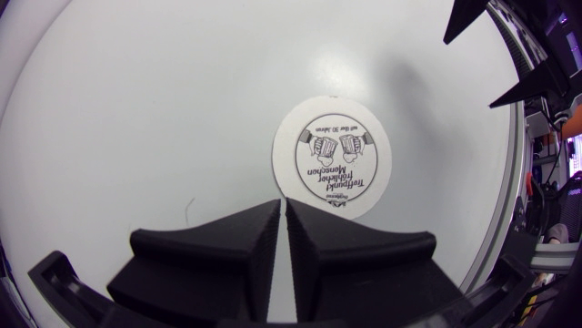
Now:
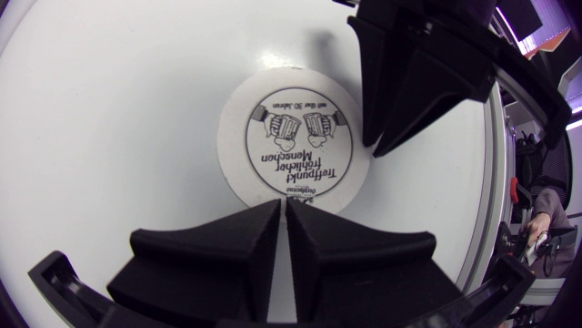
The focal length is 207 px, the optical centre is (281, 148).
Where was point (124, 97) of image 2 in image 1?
[293, 19]
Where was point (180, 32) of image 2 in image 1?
out of view
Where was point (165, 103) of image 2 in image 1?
[325, 31]
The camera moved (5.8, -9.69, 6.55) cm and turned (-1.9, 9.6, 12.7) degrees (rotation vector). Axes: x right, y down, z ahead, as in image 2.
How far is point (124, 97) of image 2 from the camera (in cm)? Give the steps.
Same point in image 1: (293, 19)
Lens distortion: too large to triangulate
Depth by eye ≈ 10.6 cm
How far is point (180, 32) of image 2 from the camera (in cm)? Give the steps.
Same point in image 1: out of view, so can't triangulate
Depth by eye ≈ 12.2 cm
